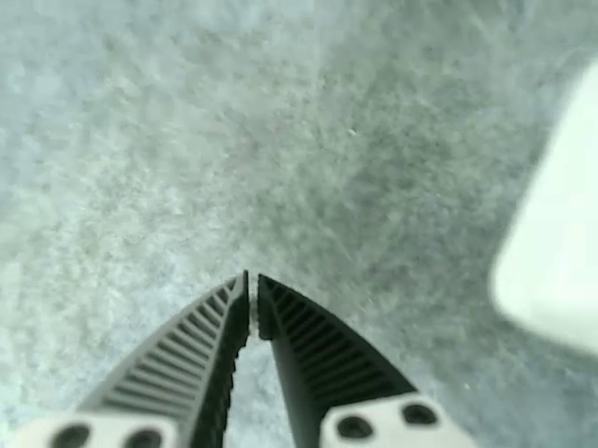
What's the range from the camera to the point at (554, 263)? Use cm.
11.8cm.

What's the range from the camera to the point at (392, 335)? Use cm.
13.5cm.

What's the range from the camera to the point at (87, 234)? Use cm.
18.5cm.

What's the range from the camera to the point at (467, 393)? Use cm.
12.7cm.

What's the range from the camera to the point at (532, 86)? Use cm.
12.0cm.

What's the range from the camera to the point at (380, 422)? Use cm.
7.3cm.

